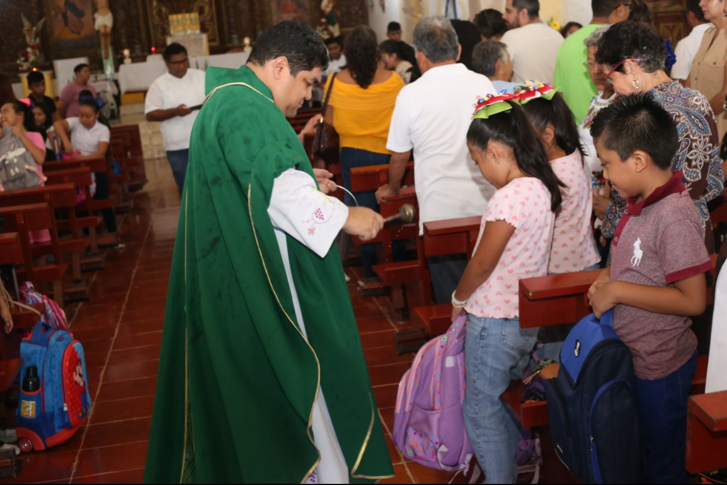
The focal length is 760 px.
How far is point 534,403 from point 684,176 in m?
0.88

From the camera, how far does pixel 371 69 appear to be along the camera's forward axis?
14.3 feet

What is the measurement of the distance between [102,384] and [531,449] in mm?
2251

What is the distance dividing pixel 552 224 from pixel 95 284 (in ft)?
13.7

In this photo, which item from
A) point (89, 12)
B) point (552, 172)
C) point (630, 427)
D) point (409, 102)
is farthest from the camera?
point (89, 12)

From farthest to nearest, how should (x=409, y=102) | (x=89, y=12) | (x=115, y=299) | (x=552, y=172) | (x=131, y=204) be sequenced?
(x=89, y=12) → (x=131, y=204) → (x=115, y=299) → (x=409, y=102) → (x=552, y=172)

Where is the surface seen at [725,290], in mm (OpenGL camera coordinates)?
(848, -114, -1779)

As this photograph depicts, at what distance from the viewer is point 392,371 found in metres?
3.65

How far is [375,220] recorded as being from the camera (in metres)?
2.00

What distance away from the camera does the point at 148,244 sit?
667cm

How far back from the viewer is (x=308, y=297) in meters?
2.04

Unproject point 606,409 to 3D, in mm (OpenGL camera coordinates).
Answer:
(615, -421, -1916)

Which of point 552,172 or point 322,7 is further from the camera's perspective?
point 322,7

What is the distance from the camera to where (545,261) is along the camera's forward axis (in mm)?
2373

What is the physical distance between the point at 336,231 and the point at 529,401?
2.68 feet

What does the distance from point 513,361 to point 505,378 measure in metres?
0.06

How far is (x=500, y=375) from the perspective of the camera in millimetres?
2316

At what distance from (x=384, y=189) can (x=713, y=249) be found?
65.6 inches

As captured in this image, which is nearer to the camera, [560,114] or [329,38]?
[560,114]

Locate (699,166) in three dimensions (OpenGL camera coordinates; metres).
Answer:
(1.09, 0.25, -2.45)

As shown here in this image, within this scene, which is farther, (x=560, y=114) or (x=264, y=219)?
(x=560, y=114)

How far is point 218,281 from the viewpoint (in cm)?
204

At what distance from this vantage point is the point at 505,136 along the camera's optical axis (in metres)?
2.29
